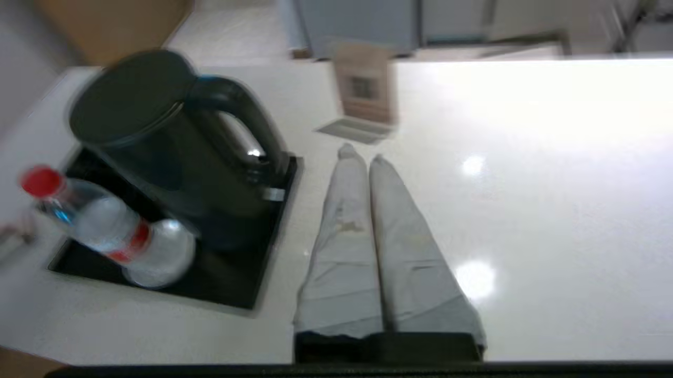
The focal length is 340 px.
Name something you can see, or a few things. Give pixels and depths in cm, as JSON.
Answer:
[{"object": "kettle", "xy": [157, 136], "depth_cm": 31.2}]

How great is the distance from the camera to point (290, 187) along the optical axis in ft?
1.729

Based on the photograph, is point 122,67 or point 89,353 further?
point 89,353

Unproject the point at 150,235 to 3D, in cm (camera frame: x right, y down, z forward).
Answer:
(-25.1, 5.7, 45.8)

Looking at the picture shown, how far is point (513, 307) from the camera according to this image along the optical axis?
0.385m

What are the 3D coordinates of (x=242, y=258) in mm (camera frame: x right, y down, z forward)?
(-132, 92, 476)

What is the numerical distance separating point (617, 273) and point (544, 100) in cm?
27.9

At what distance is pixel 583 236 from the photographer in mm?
411

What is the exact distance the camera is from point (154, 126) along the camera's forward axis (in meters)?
0.305

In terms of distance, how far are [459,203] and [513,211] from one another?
0.068 meters

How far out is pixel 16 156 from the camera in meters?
0.660

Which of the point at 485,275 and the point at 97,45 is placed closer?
the point at 485,275

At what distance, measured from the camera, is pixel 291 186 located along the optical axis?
1.729 feet

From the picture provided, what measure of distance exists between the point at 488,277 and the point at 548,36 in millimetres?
1882

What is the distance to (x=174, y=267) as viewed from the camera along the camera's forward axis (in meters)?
0.462

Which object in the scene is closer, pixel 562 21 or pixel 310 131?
pixel 310 131

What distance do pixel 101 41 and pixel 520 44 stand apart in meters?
2.375

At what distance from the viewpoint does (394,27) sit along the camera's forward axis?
1.772m
